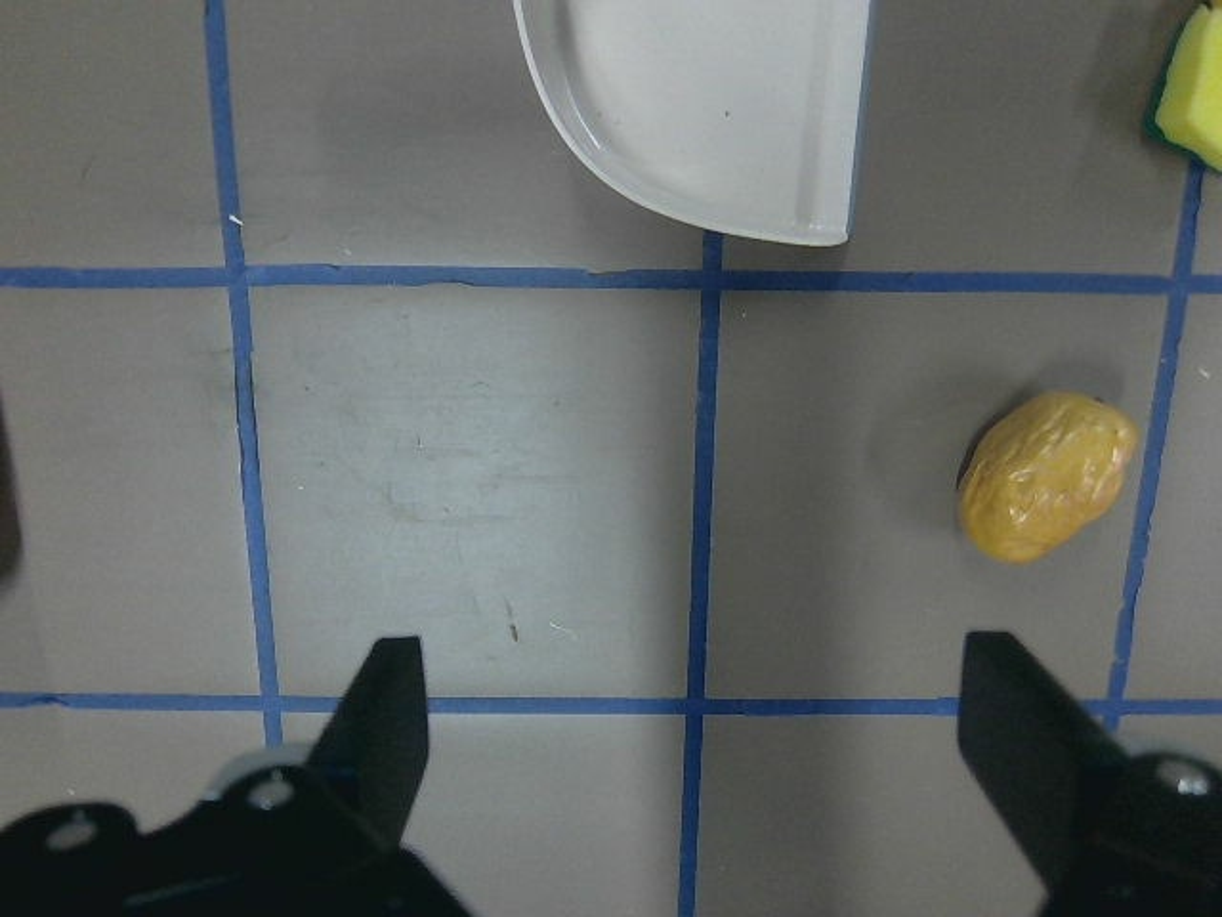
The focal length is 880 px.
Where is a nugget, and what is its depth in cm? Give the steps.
Location: (1047, 478)
Edge pixels: (963, 527), (1123, 414)
Span in pixels = sqrt((1123 - 963)**2 + (527 - 414)**2) = 196 px
Physical span ~ 9.3 cm
Depth = focal length * physical span / span in pixels = 880 * 9.3 / 196 = 41.8 cm
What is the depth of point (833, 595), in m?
0.475
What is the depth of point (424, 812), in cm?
48.9
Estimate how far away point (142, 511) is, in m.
0.465
